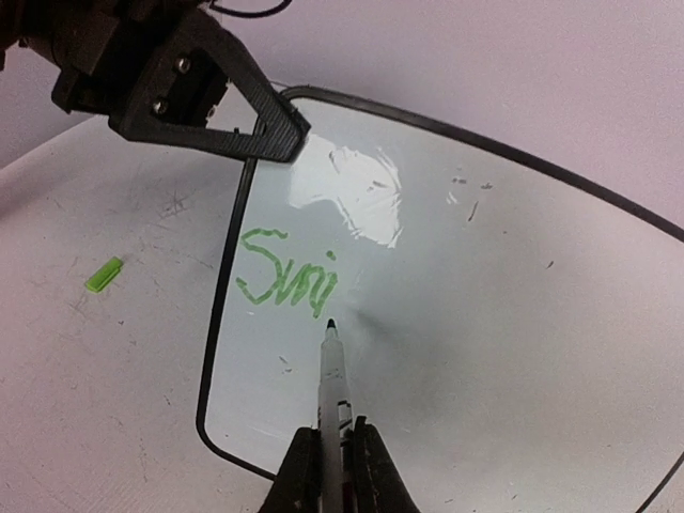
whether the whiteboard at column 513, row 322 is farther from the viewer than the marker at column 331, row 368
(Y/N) Y
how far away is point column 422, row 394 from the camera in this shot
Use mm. 156 mm
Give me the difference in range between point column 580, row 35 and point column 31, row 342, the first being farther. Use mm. 130 mm
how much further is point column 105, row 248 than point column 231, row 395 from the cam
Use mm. 153 mm
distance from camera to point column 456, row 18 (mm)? 467 mm
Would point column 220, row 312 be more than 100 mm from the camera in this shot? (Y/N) Y
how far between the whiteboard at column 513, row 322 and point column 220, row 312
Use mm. 132 mm
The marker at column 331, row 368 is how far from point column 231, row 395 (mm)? 89 mm
